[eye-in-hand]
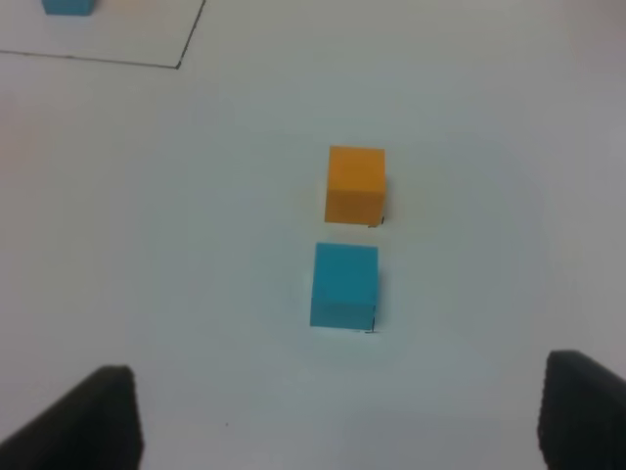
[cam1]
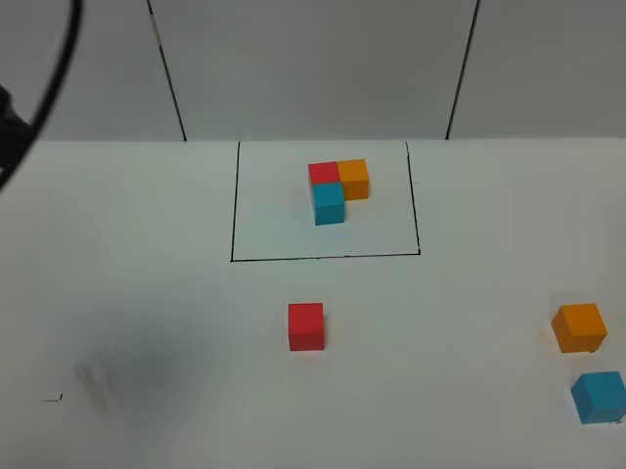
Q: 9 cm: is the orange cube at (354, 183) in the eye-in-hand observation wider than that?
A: no
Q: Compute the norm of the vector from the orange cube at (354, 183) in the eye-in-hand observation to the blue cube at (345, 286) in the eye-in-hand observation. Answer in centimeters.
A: ~8.1 cm
